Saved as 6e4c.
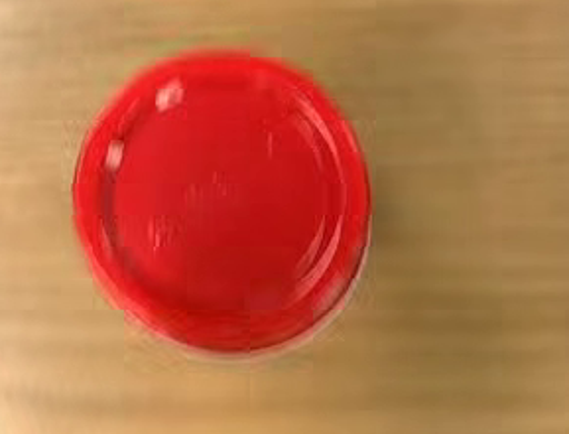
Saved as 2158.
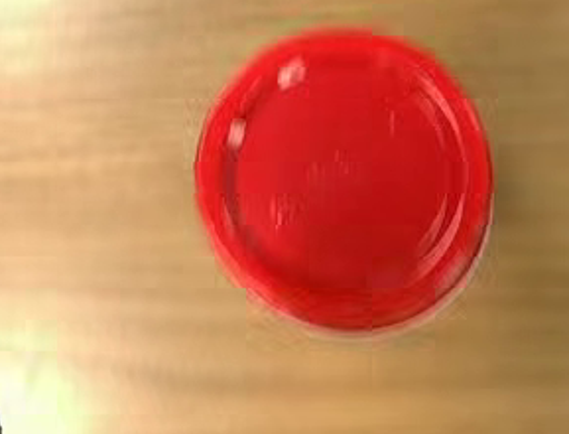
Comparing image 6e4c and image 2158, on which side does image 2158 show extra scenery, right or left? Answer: left
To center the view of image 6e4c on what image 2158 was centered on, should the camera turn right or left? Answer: left
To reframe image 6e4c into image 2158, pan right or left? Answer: left
